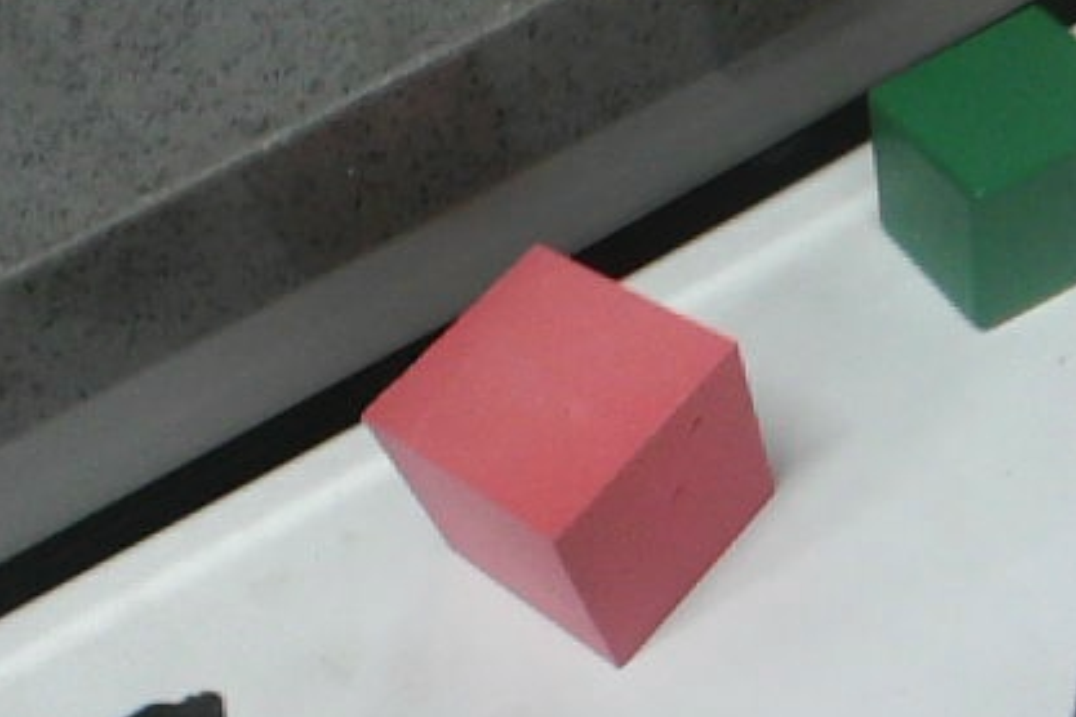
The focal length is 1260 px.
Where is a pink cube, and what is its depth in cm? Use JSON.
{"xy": [574, 437], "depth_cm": 25.9}
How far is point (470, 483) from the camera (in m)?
0.259
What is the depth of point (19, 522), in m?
0.333
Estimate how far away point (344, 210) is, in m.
0.297
